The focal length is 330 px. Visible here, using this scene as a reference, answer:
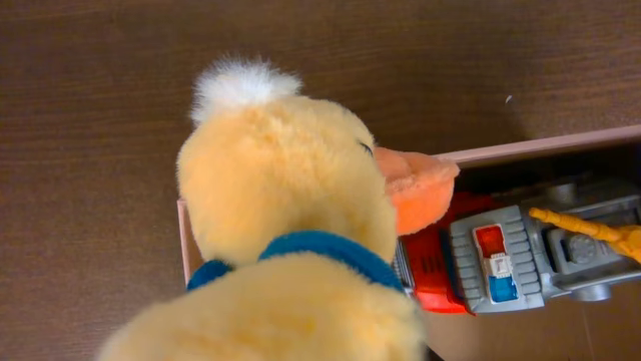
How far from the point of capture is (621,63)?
0.200 m

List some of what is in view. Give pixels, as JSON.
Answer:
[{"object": "plush duck", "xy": [290, 201]}]

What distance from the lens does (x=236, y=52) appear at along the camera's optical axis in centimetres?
21.7

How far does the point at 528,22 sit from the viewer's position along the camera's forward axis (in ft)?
0.677

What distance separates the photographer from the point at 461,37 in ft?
0.683

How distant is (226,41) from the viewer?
219 mm

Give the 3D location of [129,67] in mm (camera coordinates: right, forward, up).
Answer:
(-132, 222, 78)

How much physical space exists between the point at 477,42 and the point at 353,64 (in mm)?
81

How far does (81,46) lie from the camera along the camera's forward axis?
225 mm

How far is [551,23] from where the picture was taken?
0.205 m

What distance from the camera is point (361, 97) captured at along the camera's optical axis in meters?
0.209

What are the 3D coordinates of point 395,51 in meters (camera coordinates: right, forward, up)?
(0.047, 0.210, 0.084)

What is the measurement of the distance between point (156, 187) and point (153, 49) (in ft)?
0.311

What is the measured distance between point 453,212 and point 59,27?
286 mm
